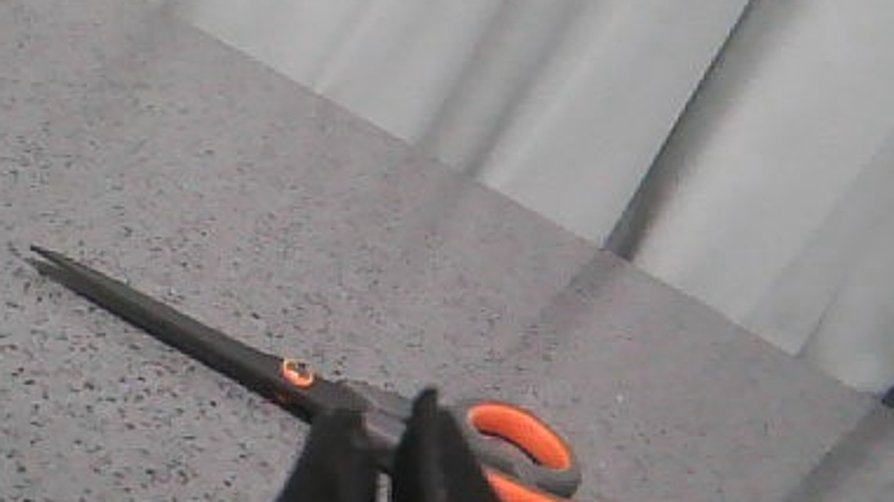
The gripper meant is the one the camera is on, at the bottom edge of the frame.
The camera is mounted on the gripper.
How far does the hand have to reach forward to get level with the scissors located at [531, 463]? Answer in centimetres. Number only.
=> 20.9
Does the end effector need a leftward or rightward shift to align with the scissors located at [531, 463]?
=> right
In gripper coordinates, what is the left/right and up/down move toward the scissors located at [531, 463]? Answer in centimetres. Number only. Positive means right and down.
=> (4.8, 14.3)
